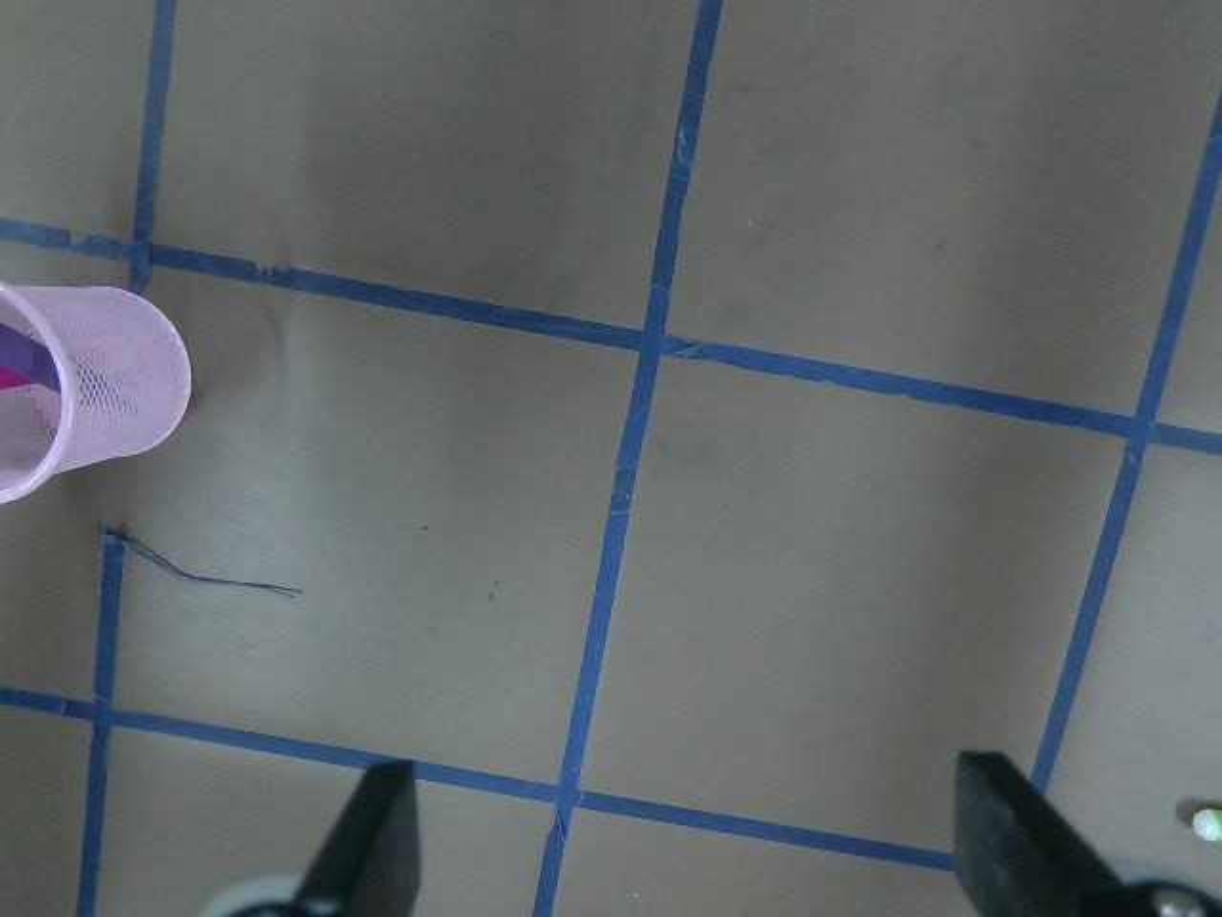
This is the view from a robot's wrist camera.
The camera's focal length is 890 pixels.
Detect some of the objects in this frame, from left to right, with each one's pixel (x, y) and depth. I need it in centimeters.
purple object: [23, 360], 36.2 cm
pink mesh basket: [107, 375], 36.4 cm

